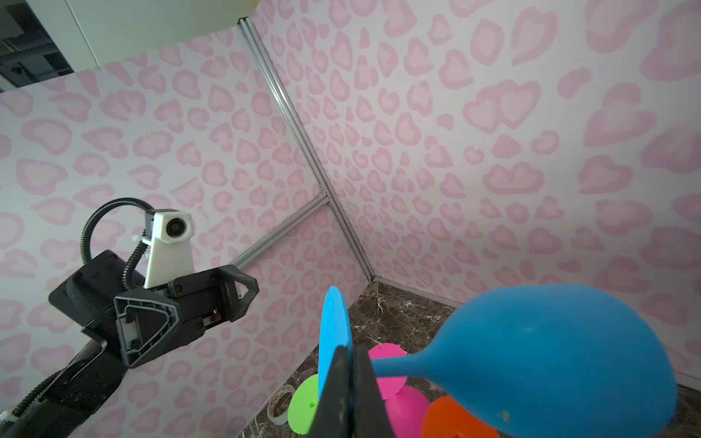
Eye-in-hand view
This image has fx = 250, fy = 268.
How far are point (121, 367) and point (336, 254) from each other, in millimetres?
728 millimetres.
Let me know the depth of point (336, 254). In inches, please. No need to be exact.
39 inches.
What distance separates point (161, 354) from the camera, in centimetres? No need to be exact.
25 centimetres.
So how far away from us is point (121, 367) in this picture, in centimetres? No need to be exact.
30 centimetres.
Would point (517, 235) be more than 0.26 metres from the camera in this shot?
Yep.
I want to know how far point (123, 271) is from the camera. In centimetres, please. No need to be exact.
30 centimetres.
